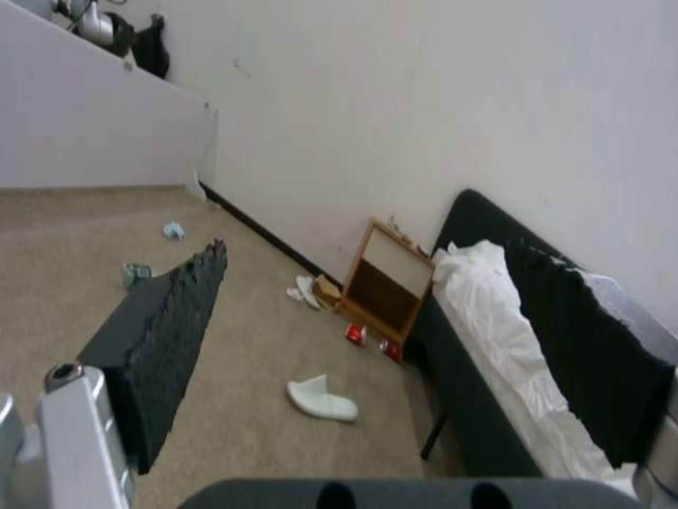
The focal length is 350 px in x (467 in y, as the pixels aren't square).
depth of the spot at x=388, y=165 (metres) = 2.12
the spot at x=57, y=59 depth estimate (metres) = 1.04
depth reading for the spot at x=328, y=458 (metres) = 0.97
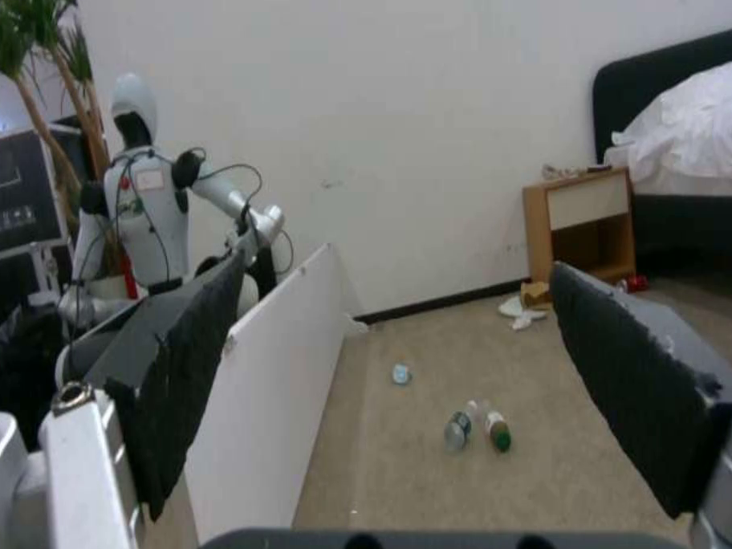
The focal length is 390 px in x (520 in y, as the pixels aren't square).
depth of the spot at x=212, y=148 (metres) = 2.26
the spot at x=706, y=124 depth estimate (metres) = 1.44
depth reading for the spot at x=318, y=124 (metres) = 2.21
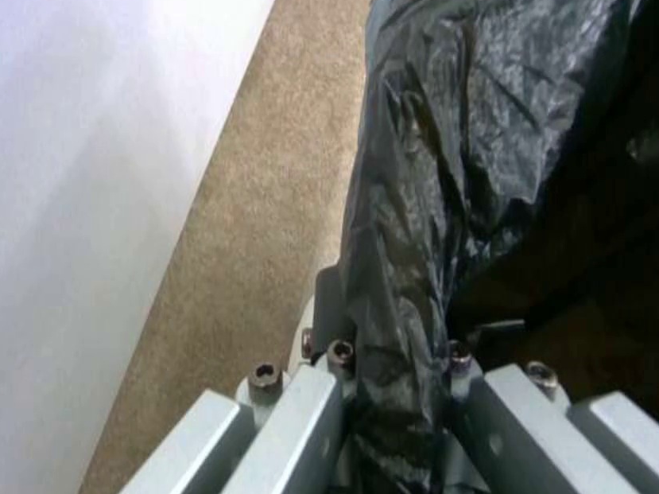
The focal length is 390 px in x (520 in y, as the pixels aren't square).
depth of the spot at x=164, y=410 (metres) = 0.34
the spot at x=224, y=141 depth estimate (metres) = 0.47
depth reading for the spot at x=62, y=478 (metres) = 0.26
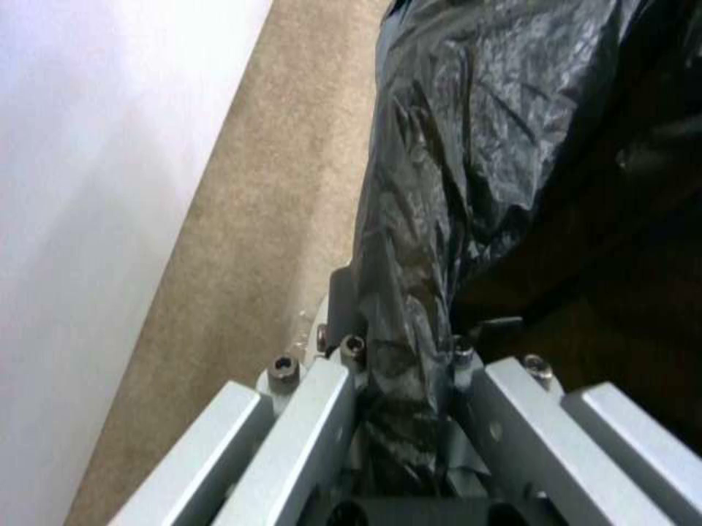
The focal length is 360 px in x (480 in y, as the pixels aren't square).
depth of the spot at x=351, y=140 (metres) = 0.56
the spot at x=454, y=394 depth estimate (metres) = 0.10
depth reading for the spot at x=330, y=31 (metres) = 0.66
